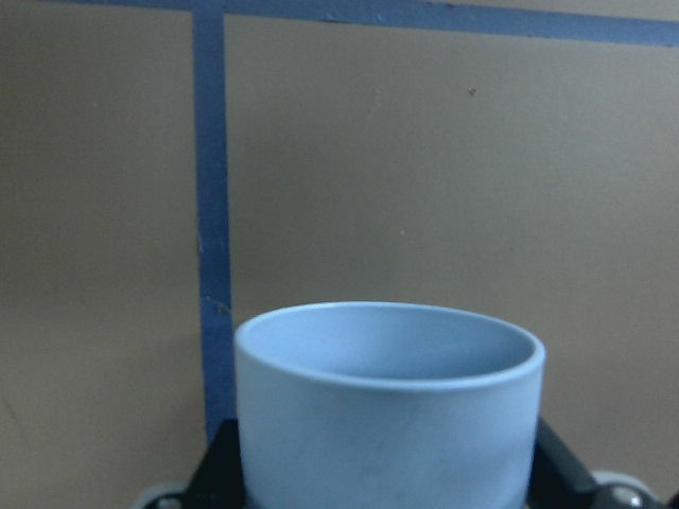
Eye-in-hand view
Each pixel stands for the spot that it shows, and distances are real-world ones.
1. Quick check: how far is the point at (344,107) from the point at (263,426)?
4.3 inches
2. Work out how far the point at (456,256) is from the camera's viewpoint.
7.1 inches
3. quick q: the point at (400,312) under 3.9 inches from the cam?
no
